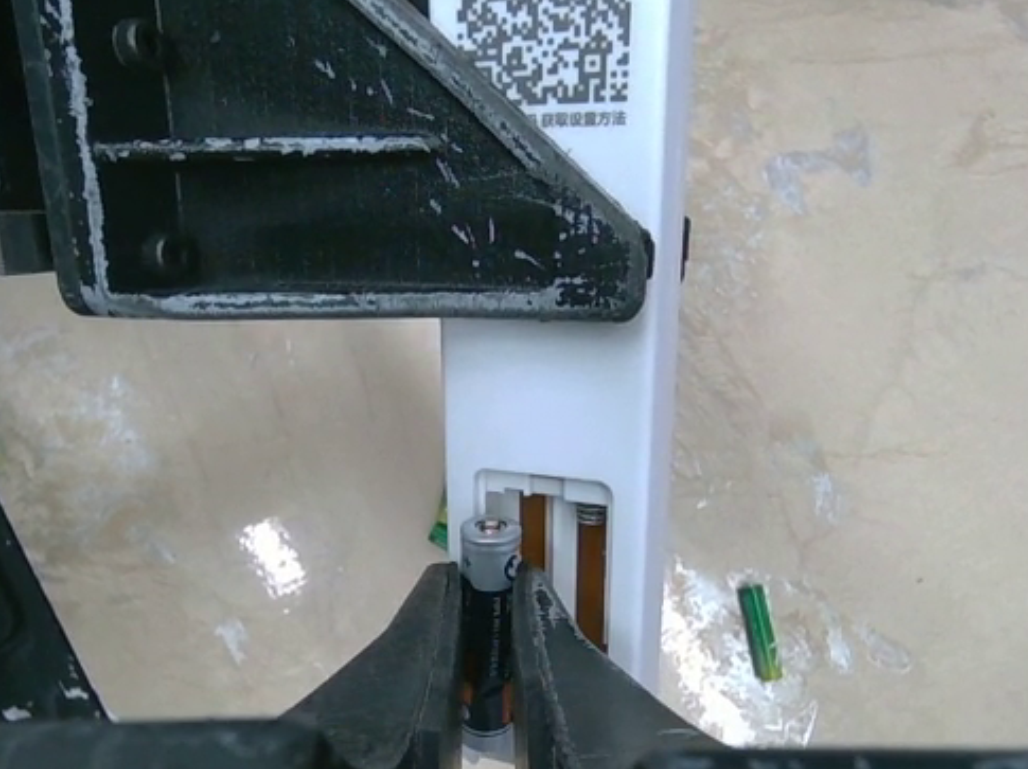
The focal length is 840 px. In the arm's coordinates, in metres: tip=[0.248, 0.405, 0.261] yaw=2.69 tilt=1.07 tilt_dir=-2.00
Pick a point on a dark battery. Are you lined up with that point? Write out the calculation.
Dark battery: at (492, 539)
Spot straight below the gripper: (511, 621)
Gap right in the image ≈ 0.001 m
Gap up in the image ≈ 0.006 m
Image right, in the arm's axes = (cos(yaw), sin(yaw)) = (cos(2.69), sin(2.69)) = (-0.900, 0.436)
Image up, in the arm's axes = (-sin(yaw), cos(yaw)) = (-0.436, -0.900)
Move = gap right * image right + gap up * image up = 0.001 * (-0.900, 0.436) + 0.006 * (-0.436, -0.900) = (-0.004, -0.005) m
New position = tip + move = (0.248, 0.405) + (-0.004, -0.005) = (0.244, 0.400) m
Distance to move = sqrt((-0.004)^2 + (-0.005)^2) = 0.006 m
Lined up (within 0.02 m)? 0.006 < 0.02, so yes
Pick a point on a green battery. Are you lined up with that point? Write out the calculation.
Green battery: at (751, 596)
Spot straight below the gripper: (511, 621)
Gap right in the image ≈ 0.110 m
Gap up in the image ≈ 0.012 m
Image right, in the arm's axes = (cos(yaw), sin(yaw)) = (cos(2.69), sin(2.69)) = (-0.900, 0.436)
Image up, in the arm's axes = (-sin(yaw), cos(yaw)) = (-0.436, -0.900)
Move = gap right * image right + gap up * image up = 0.110 * (-0.900, 0.436) + 0.012 * (-0.436, -0.900) = (-0.104, 0.037) m
New position = tip + move = (0.248, 0.405) + (-0.104, 0.037) = (0.144, 0.442) m
Distance to move = sqrt((-0.104)^2 + 0.037^2) = 0.110 m
Lined up (within 0.02 m)? 0.110 >= 0.02, so no
